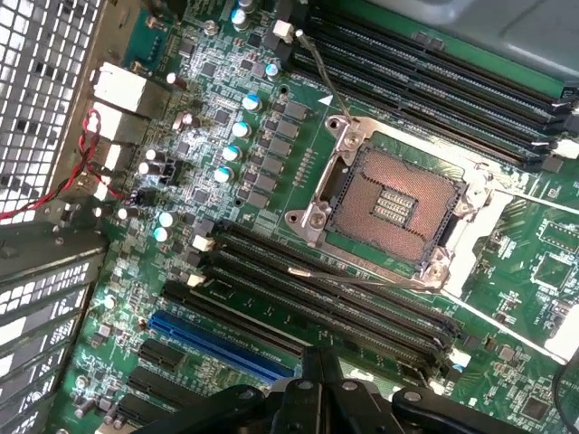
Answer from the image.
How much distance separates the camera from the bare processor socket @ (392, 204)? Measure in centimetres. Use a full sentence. The distance from the camera to the bare processor socket @ (392, 204) is 19.5 cm.
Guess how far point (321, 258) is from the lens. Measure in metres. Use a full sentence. The distance from the camera to point (321, 258) is 0.203 m.
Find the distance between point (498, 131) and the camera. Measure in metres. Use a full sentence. Point (498, 131) has a depth from the camera of 0.181 m.
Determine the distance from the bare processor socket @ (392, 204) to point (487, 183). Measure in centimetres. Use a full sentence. The distance of the bare processor socket @ (392, 204) from point (487, 183) is about 5.0 cm.
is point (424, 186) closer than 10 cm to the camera No.
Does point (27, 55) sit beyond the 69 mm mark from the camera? Yes.
